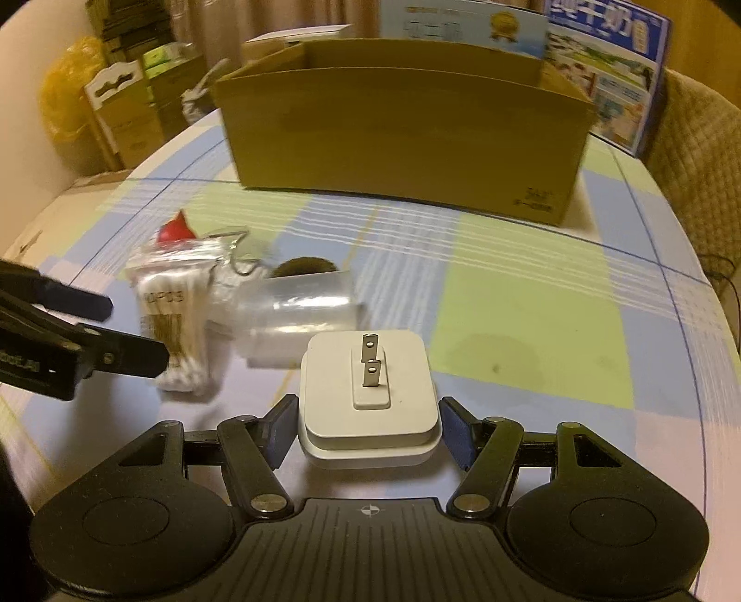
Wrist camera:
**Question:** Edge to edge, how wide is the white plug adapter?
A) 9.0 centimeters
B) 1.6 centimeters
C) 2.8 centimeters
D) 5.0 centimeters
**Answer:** D)

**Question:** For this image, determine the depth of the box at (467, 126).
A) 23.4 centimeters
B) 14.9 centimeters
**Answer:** A)

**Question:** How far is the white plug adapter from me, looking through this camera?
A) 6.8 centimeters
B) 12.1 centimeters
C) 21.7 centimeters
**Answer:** B)

